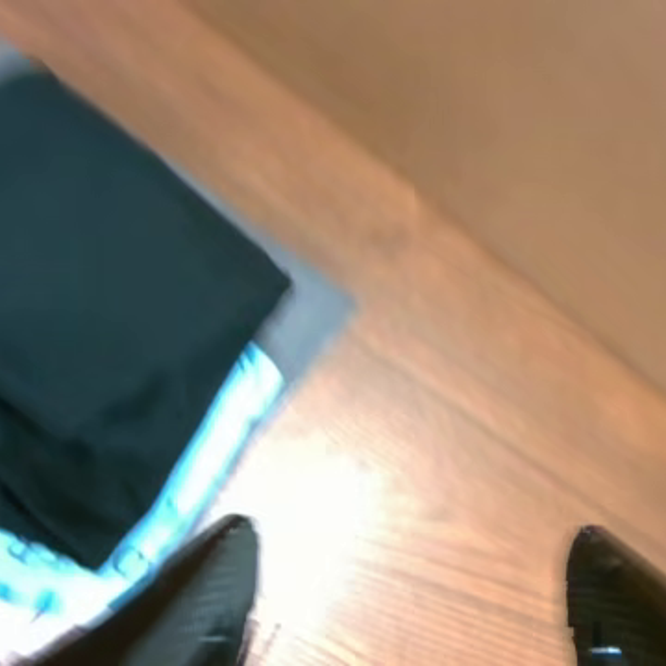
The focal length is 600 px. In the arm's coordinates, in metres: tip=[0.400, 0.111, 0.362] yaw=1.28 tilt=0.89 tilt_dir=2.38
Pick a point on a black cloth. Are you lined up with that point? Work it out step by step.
Black cloth: pixel (50, 296)
Where the gripper would land if it went straight down: (163, 527)
Offset right in the picture ~ -0.072 m
Offset up in the picture ~ 0.109 m
Picture right, in the arm's axes = (cos(yaw), sin(yaw)) = (cos(1.28), sin(1.28)) = (0.287, 0.958)
Picture up, in the arm's axes = (-sin(yaw), cos(yaw)) = (-0.958, 0.287)
Move = offset right * picture right + offset up * picture up = -0.072 * (0.287, 0.958) + 0.109 * (-0.958, 0.287) = (-0.125, -0.038) m
Target = tip + move = (0.400, 0.111) + (-0.125, -0.038) = (0.275, 0.073) m
Distance to move = sqrt((-0.125)**2 + (-0.038)**2) = 0.131 m
Lined up (within 0.02 m)? 0.131 >= 0.02, so no
